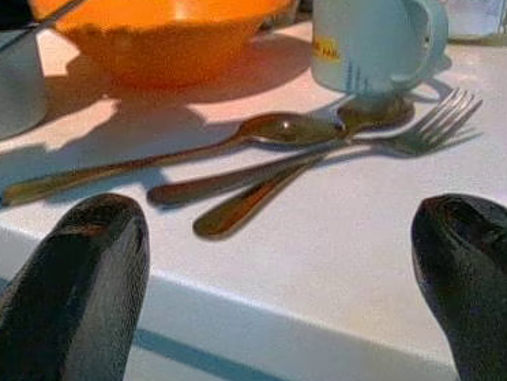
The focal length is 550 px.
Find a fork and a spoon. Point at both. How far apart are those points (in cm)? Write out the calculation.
Fork: at (434, 134), depth ≈ 31.0 cm
Spoon: at (278, 129), depth ≈ 31.5 cm
Gap across the image ≈ 8.7 cm
Depth gap = 31.5 − 31.0 = 0.5 cm
Distance = √(gap across the image² + depth gap²) = √(8.7² + 0.5²) = 8.7 cm
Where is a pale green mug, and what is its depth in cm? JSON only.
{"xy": [379, 18], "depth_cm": 34.3}
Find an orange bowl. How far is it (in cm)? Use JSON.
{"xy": [154, 29], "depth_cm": 32.0}
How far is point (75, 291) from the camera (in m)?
0.069
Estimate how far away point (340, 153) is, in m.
0.297
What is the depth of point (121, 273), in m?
0.087
